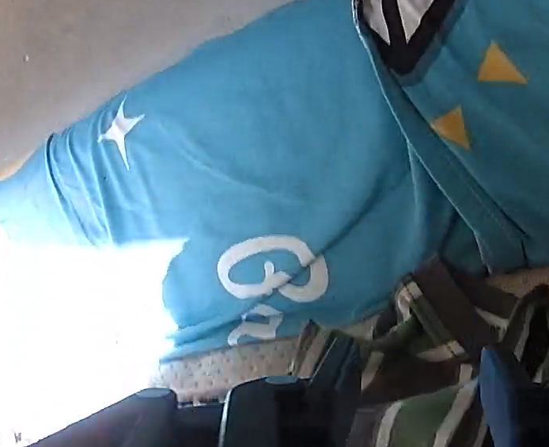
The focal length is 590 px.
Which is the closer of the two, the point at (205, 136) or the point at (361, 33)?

the point at (361, 33)

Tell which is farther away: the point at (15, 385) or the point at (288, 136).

the point at (15, 385)

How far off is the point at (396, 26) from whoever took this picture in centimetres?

25.7 centimeters

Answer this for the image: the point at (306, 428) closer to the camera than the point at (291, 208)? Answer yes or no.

yes

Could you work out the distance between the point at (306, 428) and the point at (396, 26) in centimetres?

21.4 centimeters

